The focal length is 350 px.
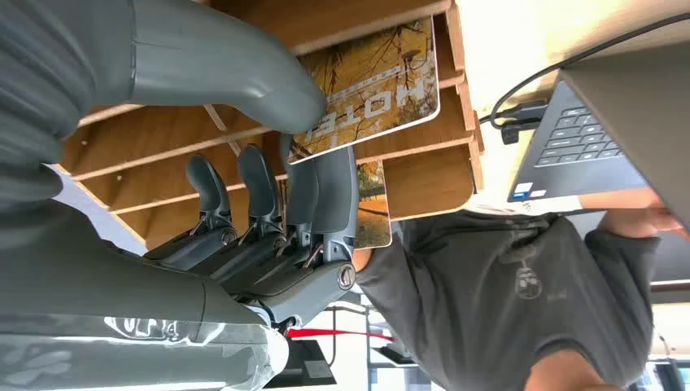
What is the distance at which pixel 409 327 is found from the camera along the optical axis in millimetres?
474

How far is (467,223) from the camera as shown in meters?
0.525

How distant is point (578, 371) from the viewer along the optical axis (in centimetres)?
41.5

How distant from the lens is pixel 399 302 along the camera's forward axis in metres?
0.478

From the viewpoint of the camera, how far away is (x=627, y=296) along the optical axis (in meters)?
0.473

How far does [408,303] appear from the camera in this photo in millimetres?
480

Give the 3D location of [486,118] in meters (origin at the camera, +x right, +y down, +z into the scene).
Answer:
(0.105, -0.060, 0.257)

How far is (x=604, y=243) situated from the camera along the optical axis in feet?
1.663

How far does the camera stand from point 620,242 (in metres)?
0.497

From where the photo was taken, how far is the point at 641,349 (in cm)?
45.8
